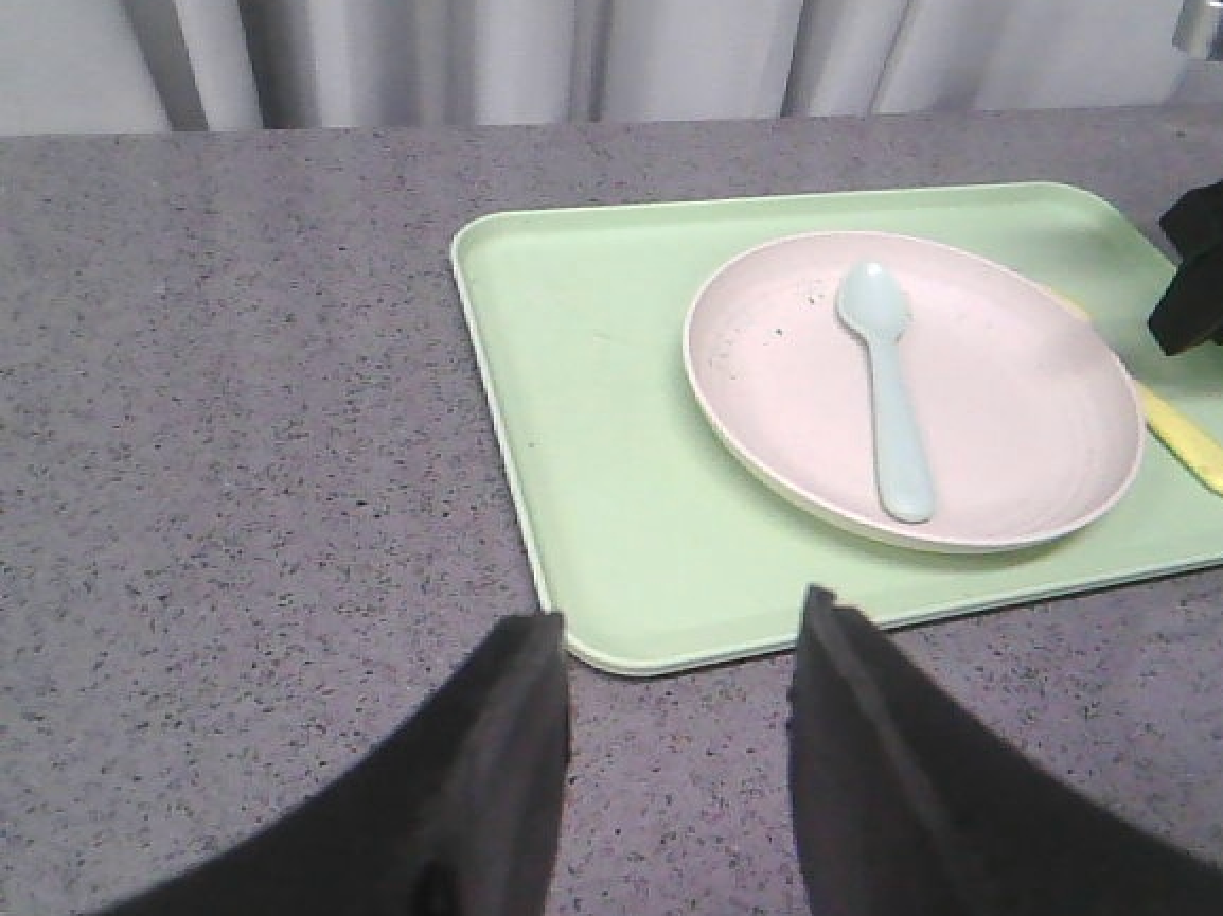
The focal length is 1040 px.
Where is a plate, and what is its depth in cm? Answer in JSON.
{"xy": [1024, 401], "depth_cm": 47.4}
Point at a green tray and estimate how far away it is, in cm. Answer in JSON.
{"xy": [675, 565], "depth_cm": 38.9}
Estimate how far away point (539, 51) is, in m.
0.593
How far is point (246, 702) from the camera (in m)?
0.330
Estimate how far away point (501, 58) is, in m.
0.592
